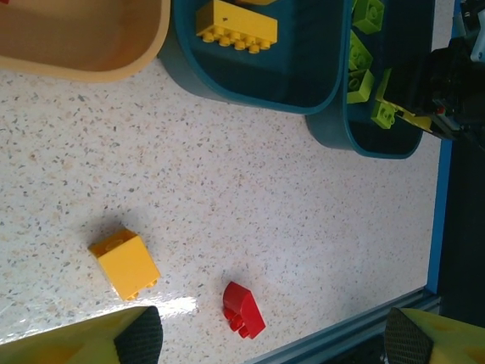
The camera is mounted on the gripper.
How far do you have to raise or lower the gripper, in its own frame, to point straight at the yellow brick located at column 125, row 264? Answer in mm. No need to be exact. 72 down
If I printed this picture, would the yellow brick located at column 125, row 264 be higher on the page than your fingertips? yep
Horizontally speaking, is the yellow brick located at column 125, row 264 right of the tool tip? nope
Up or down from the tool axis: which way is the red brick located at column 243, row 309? down
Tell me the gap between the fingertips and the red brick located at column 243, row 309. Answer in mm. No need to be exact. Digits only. 226
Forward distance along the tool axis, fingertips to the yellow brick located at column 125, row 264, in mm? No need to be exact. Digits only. 119
